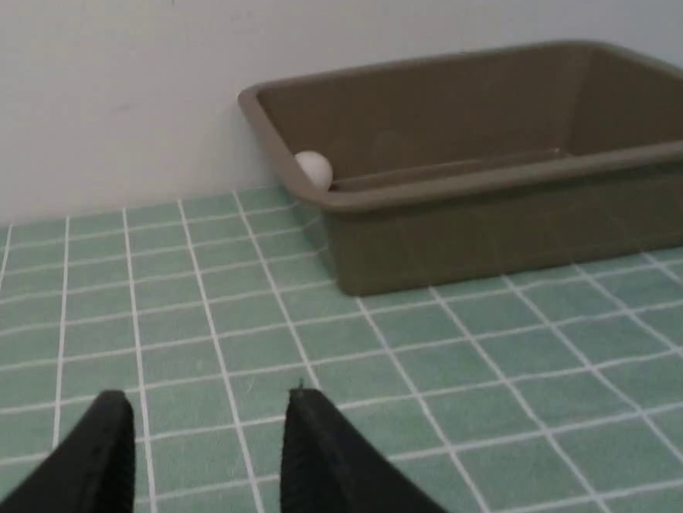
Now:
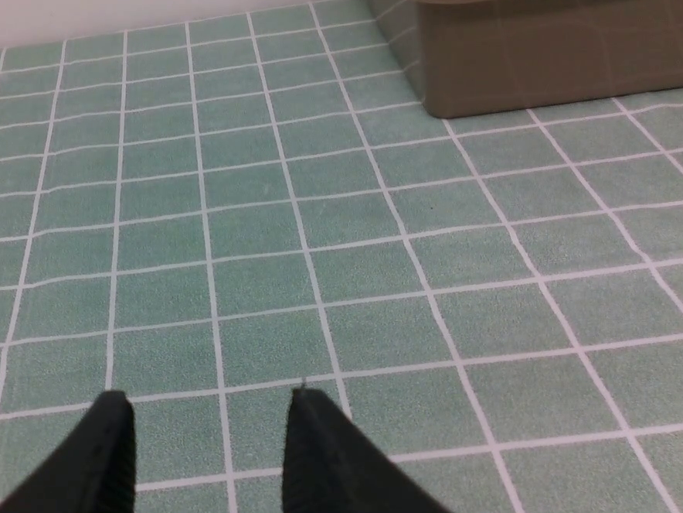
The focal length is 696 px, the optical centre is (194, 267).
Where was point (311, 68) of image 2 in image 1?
[237, 250]
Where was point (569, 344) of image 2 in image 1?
[479, 511]
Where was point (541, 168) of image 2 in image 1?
[445, 341]
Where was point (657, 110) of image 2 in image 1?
[541, 286]
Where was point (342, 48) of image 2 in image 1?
[264, 231]
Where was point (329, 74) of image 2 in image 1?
[253, 255]
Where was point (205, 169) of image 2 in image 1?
[143, 346]
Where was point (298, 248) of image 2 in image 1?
[230, 423]
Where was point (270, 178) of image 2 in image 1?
[203, 354]
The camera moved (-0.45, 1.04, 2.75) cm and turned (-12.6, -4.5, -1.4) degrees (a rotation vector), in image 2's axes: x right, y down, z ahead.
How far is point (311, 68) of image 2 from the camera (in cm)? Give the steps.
In image 1: (237, 250)
Lens distortion: small
With the camera's turn undone = (237, 250) rotated by (12.6, 4.5, 1.4) degrees = (297, 94)
Disparity in y = 94 - 68 = 26 px
Pixels from centre = 94 - 267 = -173 px
Depth = (focal length * move down - pixels from centre * move ahead) / disparity = (696 * 1.04 - (-173) * 2.75) / 26 = (723.84 - (-475.75)) / 26 = 1199.59 / 26 = 46.1 cm
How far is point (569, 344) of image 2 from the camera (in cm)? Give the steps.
In image 1: (479, 511)
Lens distortion: small
With the camera's turn undone = (479, 511) rotated by (12.6, 4.5, 1.4) degrees = (524, 362)
Disparity in x = 524 - 569 = -45 px
Pixels from centre = 524 - 194 = 330 px
Depth = (focal length * move right - pixels from centre * move ahead) / disparity = (696 * (-0.45) - 330 * 2.75) / (-45) = (-313.2 - 907.5) / (-45) = -1220.7 / (-45) = 27.1 cm
